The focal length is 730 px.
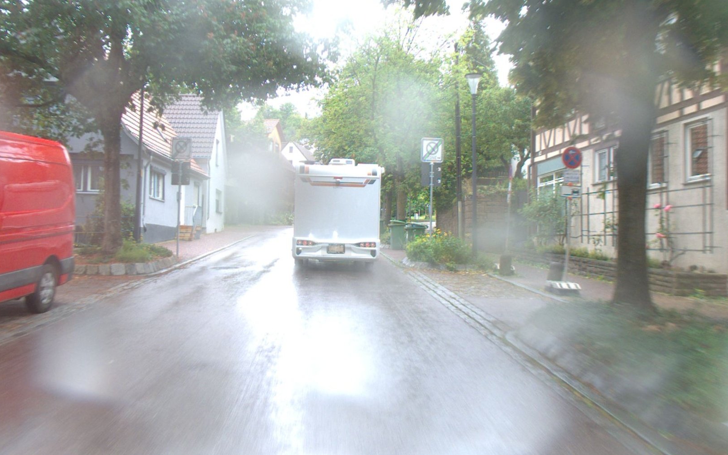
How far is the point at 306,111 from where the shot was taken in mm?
31429

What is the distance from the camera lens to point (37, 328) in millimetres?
9424

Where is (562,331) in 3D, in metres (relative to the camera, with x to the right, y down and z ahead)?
(2.17, 1.09, 8.05)

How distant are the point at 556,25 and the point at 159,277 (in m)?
9.96

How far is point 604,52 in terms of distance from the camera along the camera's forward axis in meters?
10.9

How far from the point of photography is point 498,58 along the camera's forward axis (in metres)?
10.7

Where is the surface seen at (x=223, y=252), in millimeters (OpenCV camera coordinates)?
(-4966, 833, 25514)

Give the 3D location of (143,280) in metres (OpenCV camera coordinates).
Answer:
(-4.65, 1.07, 15.23)

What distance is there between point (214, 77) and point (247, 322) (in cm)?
803

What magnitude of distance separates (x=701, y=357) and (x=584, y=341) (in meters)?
1.68

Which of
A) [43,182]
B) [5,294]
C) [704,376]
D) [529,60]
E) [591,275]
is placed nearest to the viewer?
[704,376]

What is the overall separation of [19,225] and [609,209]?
558 inches

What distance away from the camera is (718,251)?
14456 mm

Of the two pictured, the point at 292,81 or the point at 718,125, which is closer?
the point at 718,125

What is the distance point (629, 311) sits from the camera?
8538 mm

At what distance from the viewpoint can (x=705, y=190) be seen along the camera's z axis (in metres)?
14.8

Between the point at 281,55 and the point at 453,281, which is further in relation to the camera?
the point at 453,281

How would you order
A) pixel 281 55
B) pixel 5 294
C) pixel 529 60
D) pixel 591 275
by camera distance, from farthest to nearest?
pixel 591 275, pixel 281 55, pixel 529 60, pixel 5 294

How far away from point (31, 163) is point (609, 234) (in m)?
13.7

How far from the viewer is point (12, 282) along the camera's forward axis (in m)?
9.33

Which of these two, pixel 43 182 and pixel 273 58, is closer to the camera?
pixel 43 182

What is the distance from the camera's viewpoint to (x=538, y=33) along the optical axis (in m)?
11.2

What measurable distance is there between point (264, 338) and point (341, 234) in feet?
31.1
